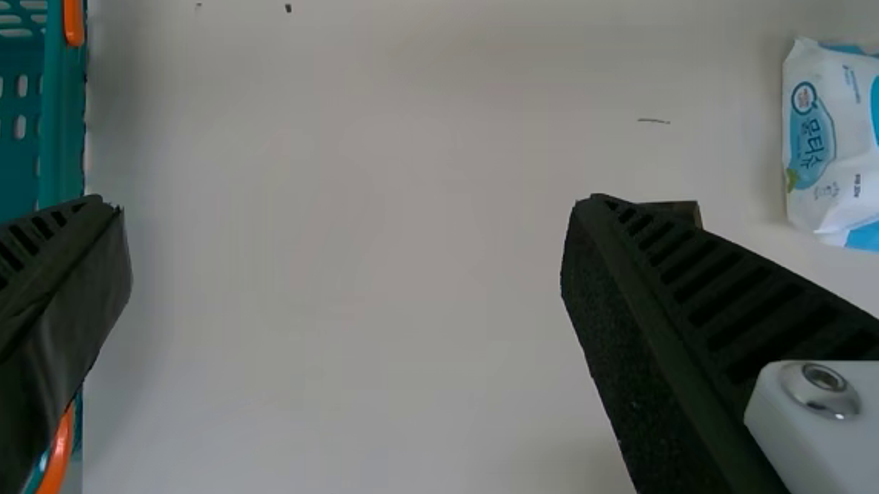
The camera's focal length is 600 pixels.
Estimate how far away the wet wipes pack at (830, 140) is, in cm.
39.0
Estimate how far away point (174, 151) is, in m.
0.371
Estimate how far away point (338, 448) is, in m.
0.337
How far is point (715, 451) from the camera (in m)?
0.063
